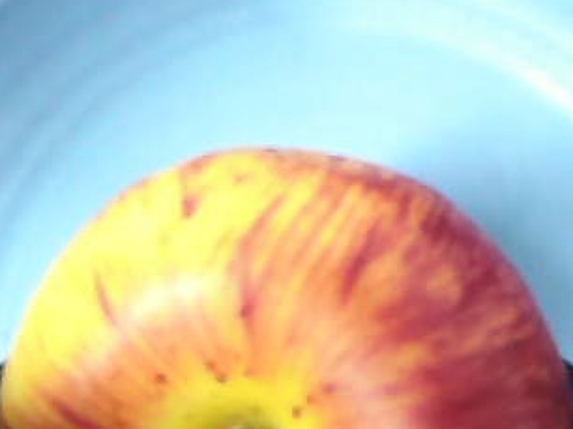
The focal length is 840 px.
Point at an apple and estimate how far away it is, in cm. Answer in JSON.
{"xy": [283, 369], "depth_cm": 8.5}
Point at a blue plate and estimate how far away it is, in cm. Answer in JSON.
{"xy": [440, 27], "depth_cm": 19.2}
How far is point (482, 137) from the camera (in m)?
0.186
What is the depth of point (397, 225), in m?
0.090
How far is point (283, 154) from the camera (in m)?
0.097
